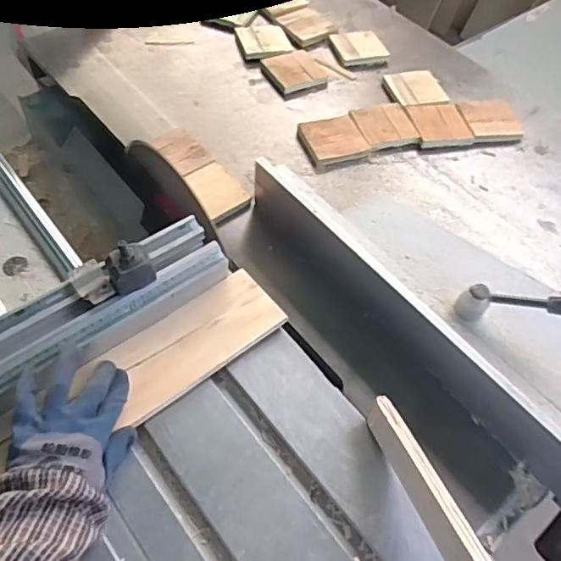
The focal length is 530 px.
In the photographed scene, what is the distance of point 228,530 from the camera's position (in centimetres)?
50.5

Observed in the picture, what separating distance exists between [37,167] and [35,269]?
311 millimetres

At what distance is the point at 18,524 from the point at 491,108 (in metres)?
0.874

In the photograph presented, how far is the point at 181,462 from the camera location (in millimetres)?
537

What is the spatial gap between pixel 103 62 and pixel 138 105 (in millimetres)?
147

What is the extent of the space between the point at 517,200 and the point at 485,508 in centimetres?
45.4

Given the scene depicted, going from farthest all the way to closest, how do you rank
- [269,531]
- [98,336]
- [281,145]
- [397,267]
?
[281,145] > [397,267] > [98,336] > [269,531]

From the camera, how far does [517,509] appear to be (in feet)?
1.765

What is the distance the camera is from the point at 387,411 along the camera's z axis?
543 millimetres

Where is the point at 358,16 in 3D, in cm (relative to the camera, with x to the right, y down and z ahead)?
(15.8, -53.3, 106.9)

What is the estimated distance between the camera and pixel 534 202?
2.586ft

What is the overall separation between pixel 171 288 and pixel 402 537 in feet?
1.156

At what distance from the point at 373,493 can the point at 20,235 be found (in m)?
0.635

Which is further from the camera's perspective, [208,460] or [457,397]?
[457,397]

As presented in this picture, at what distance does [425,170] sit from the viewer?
2.674 ft

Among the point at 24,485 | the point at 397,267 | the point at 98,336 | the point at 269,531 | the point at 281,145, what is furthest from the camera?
the point at 281,145

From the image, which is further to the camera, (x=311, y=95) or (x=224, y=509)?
(x=311, y=95)

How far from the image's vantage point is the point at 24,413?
0.481m

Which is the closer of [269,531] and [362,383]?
[269,531]

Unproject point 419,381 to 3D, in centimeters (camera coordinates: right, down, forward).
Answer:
(16.0, 11.7, 60.9)

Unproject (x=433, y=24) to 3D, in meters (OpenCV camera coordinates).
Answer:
(0.716, -1.199, 2.476)

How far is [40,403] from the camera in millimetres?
497

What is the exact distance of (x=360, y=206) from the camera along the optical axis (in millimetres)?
696
